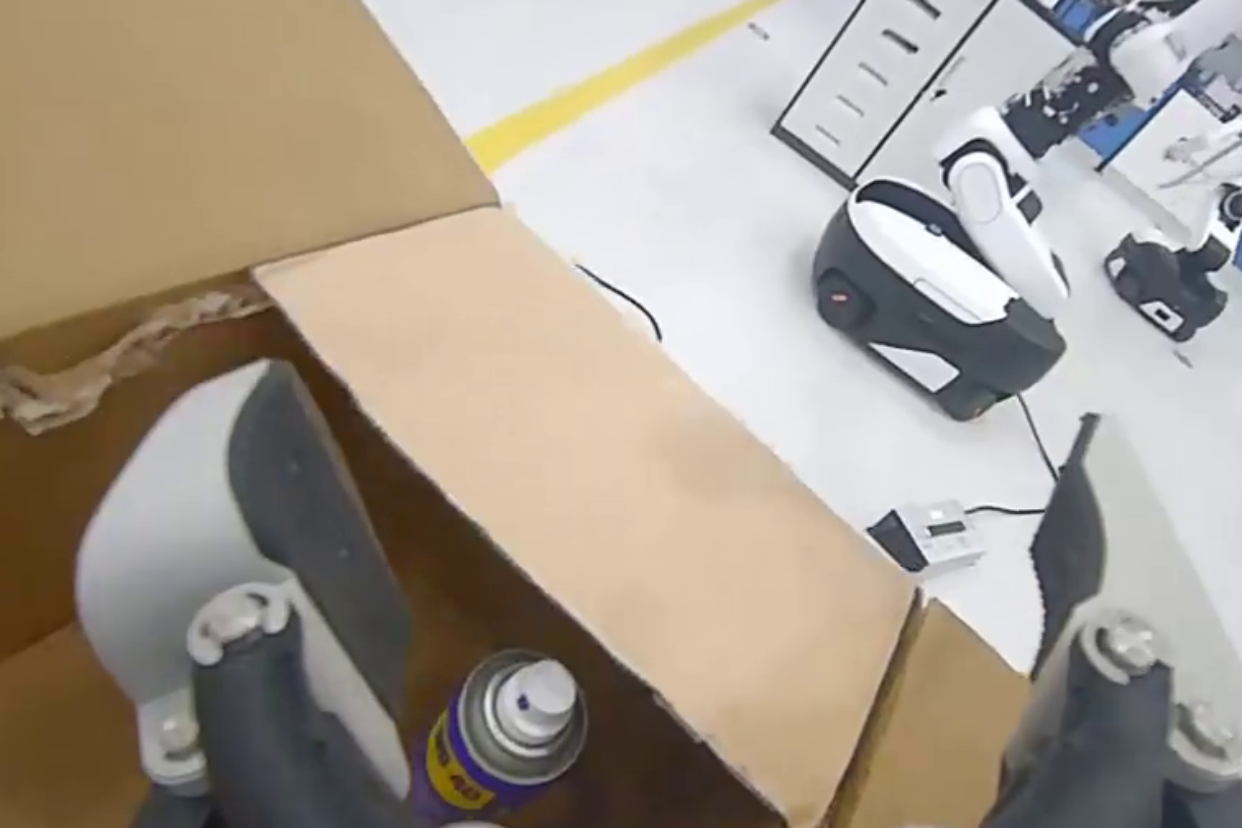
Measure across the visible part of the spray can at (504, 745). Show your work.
Real span ~ 4.0 cm
Endpoints: (447, 706), (554, 779)
Span in pixels = sqrt((554 - 447)**2 + (779 - 706)**2) = 130 px
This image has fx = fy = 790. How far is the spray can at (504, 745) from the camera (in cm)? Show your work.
Depth = focal length * real span / span in pixels = 790 * 4.0 / 130 = 24.3 cm
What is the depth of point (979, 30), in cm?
254.9
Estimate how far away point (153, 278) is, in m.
0.205
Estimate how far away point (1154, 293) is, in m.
4.228
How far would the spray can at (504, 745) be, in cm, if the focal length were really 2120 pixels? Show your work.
Depth = focal length * real span / span in pixels = 2120 * 4.0 / 130 = 65.2 cm
